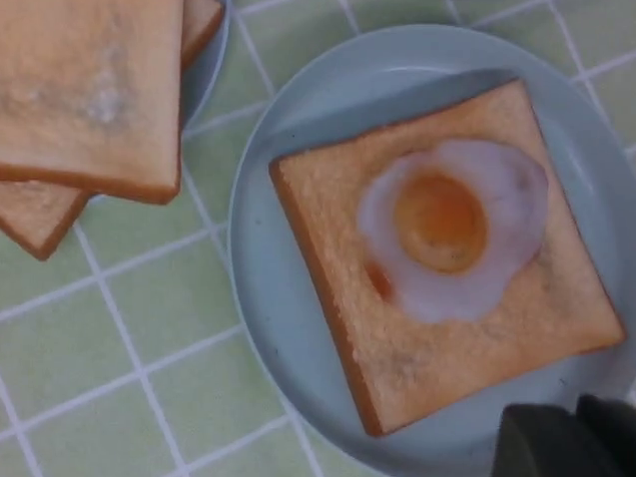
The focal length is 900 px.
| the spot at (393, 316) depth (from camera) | 35.9 cm |
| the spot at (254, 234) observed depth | 36.2 cm |
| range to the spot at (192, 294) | 35.0 cm |
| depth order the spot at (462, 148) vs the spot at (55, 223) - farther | the spot at (462, 148) |
